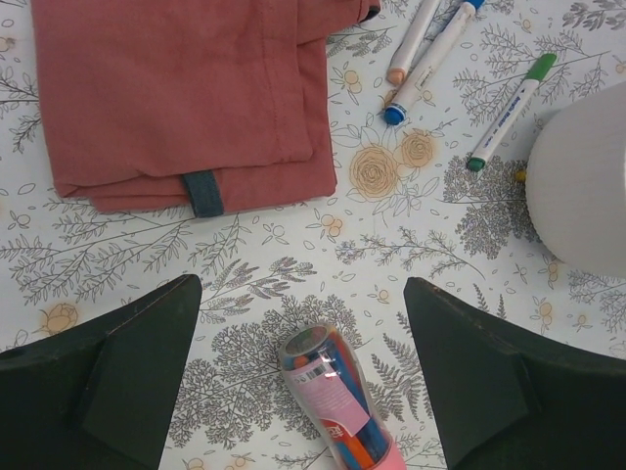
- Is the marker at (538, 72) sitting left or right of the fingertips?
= right
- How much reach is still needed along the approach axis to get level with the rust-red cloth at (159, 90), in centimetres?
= 12.4
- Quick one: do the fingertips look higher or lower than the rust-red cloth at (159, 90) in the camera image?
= Lower
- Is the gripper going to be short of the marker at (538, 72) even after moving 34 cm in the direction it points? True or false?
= False
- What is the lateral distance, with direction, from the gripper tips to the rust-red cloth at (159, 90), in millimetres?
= left 83
